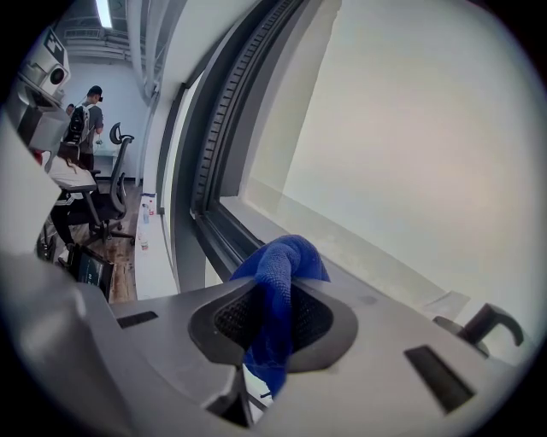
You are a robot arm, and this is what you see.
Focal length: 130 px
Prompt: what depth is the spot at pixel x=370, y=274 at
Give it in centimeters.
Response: 11.6

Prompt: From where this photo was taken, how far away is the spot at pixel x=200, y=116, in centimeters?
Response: 16.3

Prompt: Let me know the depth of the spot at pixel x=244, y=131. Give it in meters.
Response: 0.188

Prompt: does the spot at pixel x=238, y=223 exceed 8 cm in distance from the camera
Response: yes

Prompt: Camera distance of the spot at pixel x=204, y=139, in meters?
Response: 0.175

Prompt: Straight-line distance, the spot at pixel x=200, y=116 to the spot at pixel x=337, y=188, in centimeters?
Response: 23.5

